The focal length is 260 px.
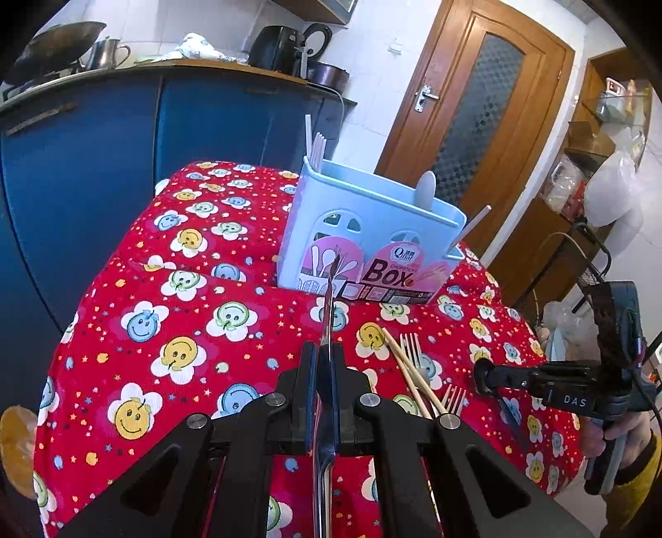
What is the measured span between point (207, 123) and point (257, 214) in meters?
0.466

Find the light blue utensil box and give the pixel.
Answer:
(372, 244)

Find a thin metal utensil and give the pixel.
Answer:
(329, 306)

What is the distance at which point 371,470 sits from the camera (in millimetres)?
134

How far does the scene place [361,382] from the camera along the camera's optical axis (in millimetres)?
93

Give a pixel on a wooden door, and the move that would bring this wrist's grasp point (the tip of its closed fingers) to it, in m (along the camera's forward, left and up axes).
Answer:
(476, 124), offset (0.917, -0.850, 0.929)

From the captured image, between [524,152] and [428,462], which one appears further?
[524,152]

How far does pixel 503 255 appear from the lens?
4.070ft

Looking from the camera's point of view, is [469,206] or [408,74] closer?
[408,74]

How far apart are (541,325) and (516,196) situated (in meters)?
1.040

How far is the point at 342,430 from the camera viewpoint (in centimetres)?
7.1

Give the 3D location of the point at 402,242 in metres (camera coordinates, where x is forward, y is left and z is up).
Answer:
(0.215, -0.068, 0.036)

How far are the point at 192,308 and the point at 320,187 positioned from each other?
0.138m

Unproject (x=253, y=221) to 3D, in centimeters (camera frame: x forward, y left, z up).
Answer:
(30.1, 9.0, 7.7)

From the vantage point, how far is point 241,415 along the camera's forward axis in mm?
70

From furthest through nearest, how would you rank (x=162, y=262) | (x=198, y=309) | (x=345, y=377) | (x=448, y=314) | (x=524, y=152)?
(x=524, y=152) → (x=448, y=314) → (x=162, y=262) → (x=198, y=309) → (x=345, y=377)

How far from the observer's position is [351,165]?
150.1cm

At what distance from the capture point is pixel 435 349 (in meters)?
0.232

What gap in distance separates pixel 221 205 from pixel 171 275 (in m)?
0.142

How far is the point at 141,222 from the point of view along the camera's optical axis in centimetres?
23.5
